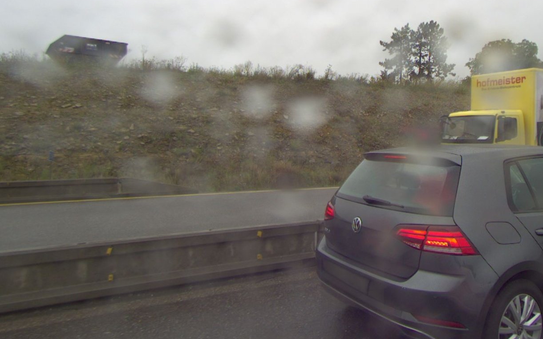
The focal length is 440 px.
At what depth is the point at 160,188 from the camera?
39.5ft

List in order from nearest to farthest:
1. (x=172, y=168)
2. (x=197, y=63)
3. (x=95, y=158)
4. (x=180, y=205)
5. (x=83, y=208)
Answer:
(x=180, y=205)
(x=83, y=208)
(x=172, y=168)
(x=95, y=158)
(x=197, y=63)

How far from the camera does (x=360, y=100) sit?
2861cm

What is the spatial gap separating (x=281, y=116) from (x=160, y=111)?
6.33 meters

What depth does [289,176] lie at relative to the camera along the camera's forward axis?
16.5 meters

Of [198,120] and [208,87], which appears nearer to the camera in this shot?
[198,120]

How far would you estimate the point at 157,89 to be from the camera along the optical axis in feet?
77.7

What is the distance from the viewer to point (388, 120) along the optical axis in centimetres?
2643

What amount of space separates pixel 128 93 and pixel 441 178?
21690 millimetres

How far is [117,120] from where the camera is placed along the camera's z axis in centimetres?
2017

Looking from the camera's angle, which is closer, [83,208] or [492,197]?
[492,197]

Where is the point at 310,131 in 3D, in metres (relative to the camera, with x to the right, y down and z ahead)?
(2.16, -1.99, 23.59)

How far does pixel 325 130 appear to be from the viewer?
2387 centimetres

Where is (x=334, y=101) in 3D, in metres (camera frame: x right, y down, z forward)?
(3.95, -4.07, 27.03)

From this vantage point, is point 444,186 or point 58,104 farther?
point 58,104

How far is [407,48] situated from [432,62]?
3.84m

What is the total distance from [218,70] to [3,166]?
1503cm

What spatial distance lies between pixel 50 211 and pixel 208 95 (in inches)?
558

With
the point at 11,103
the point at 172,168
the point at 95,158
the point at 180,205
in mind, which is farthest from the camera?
the point at 11,103

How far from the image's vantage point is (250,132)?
22.1 metres

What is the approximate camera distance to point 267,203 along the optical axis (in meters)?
9.69

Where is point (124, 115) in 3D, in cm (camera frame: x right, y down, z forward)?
(-657, -236, 2067)

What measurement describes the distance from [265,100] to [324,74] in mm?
8025
